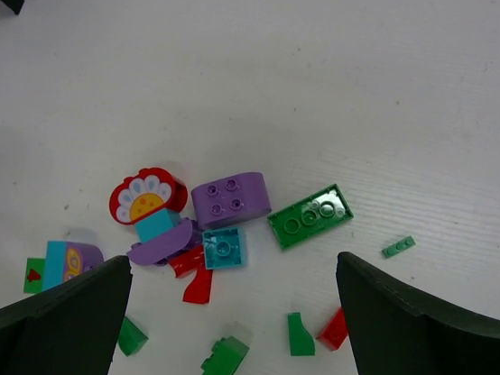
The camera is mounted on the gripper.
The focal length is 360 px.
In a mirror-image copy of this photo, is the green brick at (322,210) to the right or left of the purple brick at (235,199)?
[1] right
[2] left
2
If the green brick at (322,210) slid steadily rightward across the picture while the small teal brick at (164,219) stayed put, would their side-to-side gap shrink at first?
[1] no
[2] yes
1
